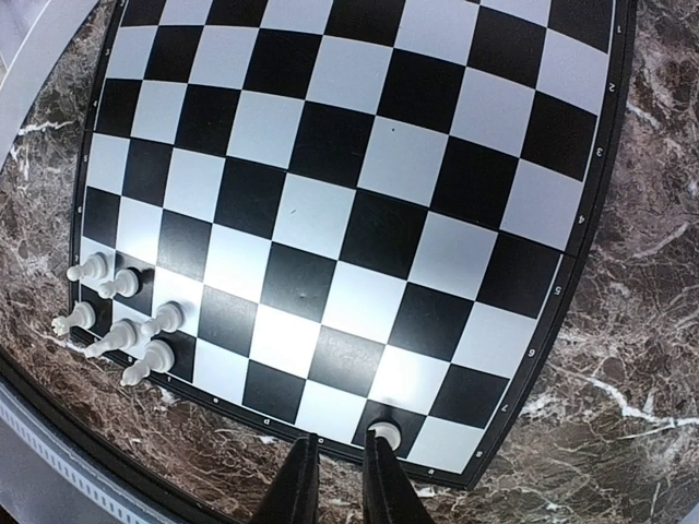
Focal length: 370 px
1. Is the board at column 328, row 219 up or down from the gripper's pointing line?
up
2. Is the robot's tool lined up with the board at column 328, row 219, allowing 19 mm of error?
no
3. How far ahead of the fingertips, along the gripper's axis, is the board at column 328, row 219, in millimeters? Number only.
91
